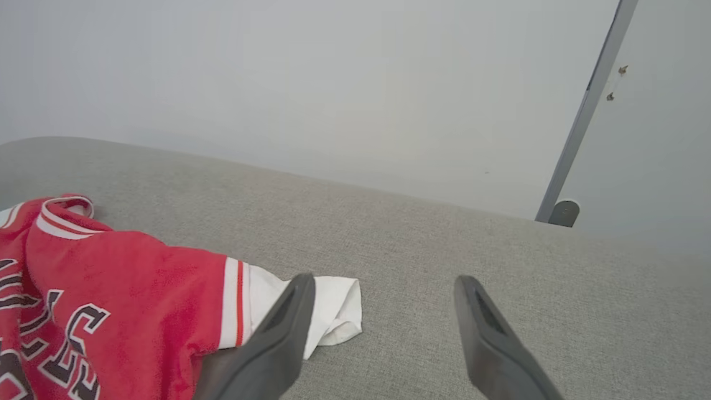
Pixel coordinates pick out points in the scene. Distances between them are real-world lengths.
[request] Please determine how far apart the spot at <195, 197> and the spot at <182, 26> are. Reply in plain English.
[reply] As the crow flies, the spot at <195, 197> to the spot at <182, 26> is 37.0 cm.
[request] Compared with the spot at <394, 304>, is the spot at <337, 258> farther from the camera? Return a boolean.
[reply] True
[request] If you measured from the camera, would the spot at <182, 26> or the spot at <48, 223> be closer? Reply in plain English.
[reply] Weighing the spot at <182, 26> against the spot at <48, 223> for camera distance, the nearer is the spot at <48, 223>.
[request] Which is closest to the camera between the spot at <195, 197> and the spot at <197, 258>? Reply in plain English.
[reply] The spot at <195, 197> and the spot at <197, 258> differ in depth, and the closer of them is the spot at <197, 258>.
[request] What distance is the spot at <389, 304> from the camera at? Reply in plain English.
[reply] The estimated depth of the spot at <389, 304> from the camera is 26.2 cm.
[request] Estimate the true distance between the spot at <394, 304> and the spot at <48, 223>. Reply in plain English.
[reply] The actual distance between the spot at <394, 304> and the spot at <48, 223> is close to 28.5 cm.
